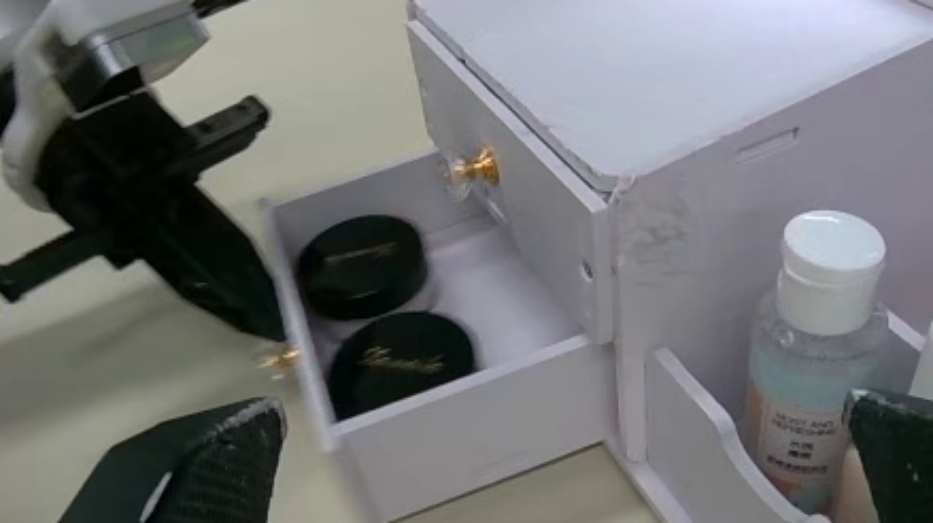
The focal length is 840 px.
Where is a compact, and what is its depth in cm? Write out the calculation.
Position in the image: (366, 271)
Opposite edges: (303, 292), (424, 252)
Apparent span = √((424 - 303)² + (292 - 252)²) = 127 px
True span ≈ 5.0 cm
Distance from the camera = focal length · true span / apparent span = 840 · 5.0 / 127 = 33.1 cm
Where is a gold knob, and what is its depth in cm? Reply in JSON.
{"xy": [479, 166], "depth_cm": 27.8}
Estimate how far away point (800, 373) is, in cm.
20.7
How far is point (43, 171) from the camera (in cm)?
29.0
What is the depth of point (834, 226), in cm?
19.5
